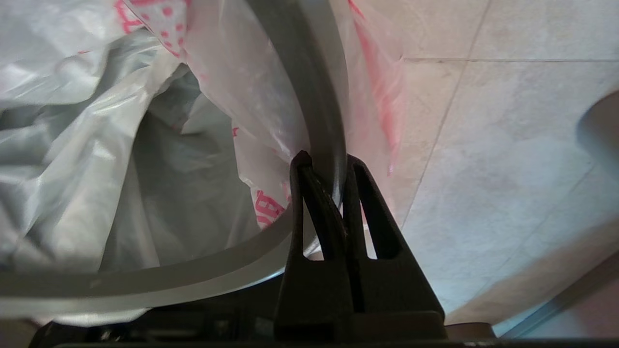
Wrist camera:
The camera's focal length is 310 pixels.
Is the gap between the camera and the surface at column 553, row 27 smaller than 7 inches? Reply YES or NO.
NO
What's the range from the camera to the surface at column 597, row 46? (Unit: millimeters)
Approximately 385 millimeters
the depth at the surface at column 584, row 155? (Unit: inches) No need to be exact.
Approximately 20 inches
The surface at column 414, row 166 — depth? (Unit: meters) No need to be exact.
Approximately 0.52 meters
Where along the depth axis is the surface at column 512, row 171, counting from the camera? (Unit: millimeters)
Approximately 538 millimeters
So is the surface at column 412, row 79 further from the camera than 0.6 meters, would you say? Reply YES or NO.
NO
